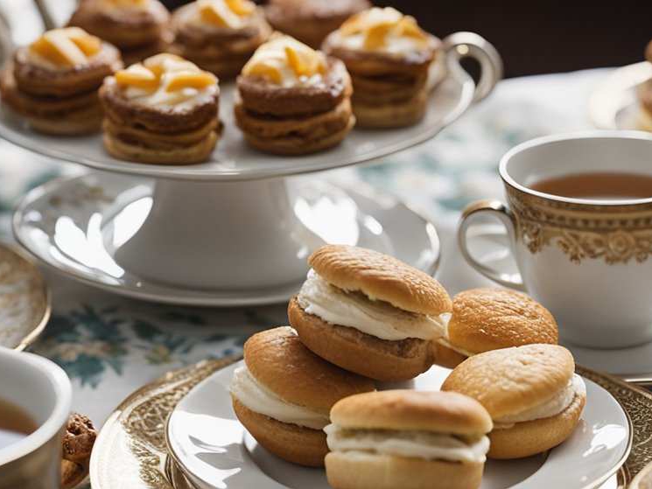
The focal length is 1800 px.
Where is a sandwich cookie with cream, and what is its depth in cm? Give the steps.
Location: (408, 445)
Edges: (329, 447), (487, 445)
Span in pixels = √((487 − 329)² + (447 − 445)²) = 158 px
Real span ≈ 5.2 cm
Distance from the camera = focal length × real span ÷ span in pixels = 1800 × 5.2 ÷ 158 = 59.2 cm
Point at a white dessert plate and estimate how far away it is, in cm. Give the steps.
Location: (260, 161)
Edges: (0, 136), (494, 84)
Span in pixels = √((494 − 0)² + (136 − 84)²) = 497 px
Real span ≈ 22.1 cm
Distance from the camera = focal length × real span ÷ span in pixels = 1800 × 22.1 ÷ 497 = 80.0 cm
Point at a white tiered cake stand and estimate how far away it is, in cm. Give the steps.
Location: (231, 203)
Edges: (23, 241), (491, 88)
Span in pixels = √((491 − 23)² + (241 − 88)²) = 492 px
Real span ≈ 22.3 cm
Distance from the camera = focal length × real span ÷ span in pixels = 1800 × 22.3 ÷ 492 = 81.6 cm
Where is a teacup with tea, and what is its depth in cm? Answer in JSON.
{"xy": [602, 229], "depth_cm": 72.2}
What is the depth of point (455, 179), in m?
0.94
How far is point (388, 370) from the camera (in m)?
0.64
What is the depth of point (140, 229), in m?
0.82
